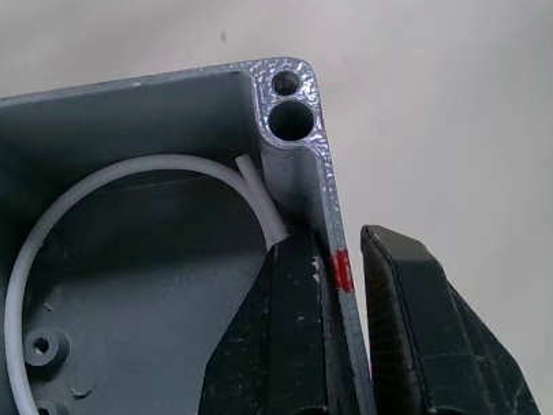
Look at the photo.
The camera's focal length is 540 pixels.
1. In this image, is the point at (27, 251) over 6.9 cm away from the camera?
(1) Yes (2) No
1
2. Can you tell how far the point at (163, 131) is from the camera?
(1) 7 cm (2) 5 cm (3) 10 cm (4) 3 cm
3
3. distance from camera to the point at (359, 406)?
(1) 7 cm (2) 2 cm (3) 3 cm (4) 4 cm
1
4. How far do you reckon the point at (163, 131) is from the point at (116, 235)?
(1) 12 cm (2) 3 cm (3) 6 cm (4) 24 cm
2
5. Kindly provide the distance between the point at (27, 251) and the point at (6, 341).
(1) 8 cm (2) 4 cm (3) 2 cm (4) 16 cm
3
